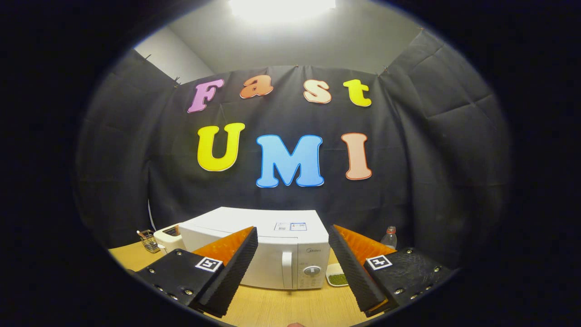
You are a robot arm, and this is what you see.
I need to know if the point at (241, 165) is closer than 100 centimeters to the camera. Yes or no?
yes
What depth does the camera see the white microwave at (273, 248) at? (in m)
0.264 meters
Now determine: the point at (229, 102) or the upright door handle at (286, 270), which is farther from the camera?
the point at (229, 102)
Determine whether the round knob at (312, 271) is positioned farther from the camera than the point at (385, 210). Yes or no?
no
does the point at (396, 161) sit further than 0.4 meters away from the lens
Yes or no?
yes
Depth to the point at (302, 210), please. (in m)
0.718 meters
